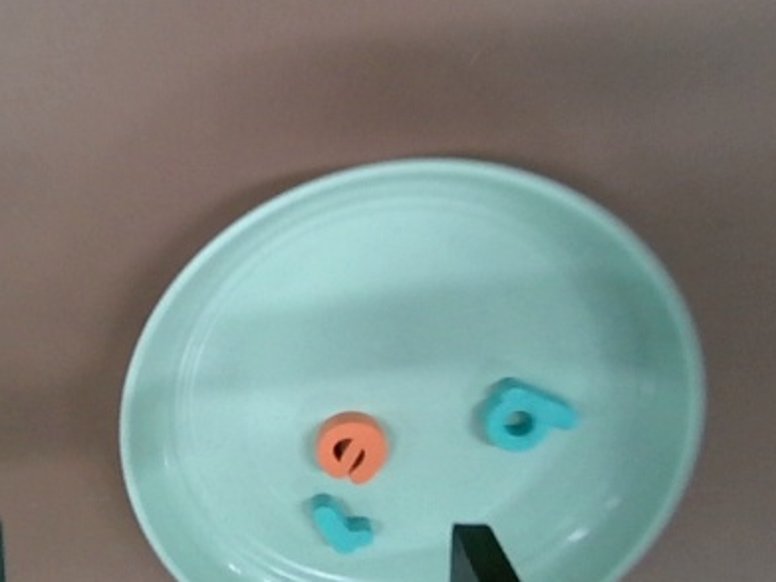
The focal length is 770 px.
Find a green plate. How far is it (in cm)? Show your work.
Pixel: (241, 320)
Edges: (139, 520), (682, 301)
Apparent span = √((682 − 139)² + (520 − 301)²) = 585 px
Actual span ≈ 19.6 cm
Depth = focal length × actual span / apparent span = 770 × 19.6 / 585 = 25.8 cm
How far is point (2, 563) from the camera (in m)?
0.150
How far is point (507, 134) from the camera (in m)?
0.253
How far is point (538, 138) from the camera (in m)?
0.254
